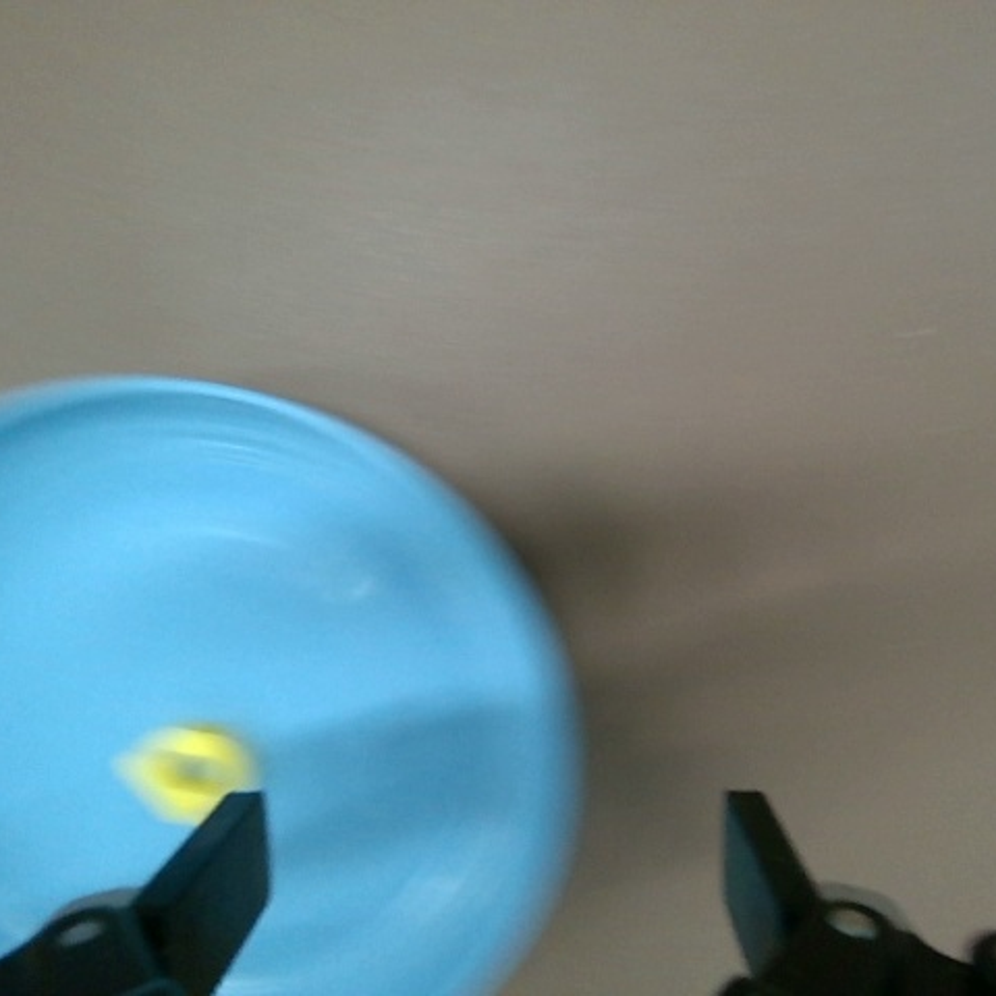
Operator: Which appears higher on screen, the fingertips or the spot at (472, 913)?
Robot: the fingertips
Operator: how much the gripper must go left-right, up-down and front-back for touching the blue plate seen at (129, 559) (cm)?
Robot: left by 10.2 cm; up by 4.4 cm; forward by 5.3 cm
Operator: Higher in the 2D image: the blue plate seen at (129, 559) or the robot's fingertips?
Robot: the blue plate seen at (129, 559)
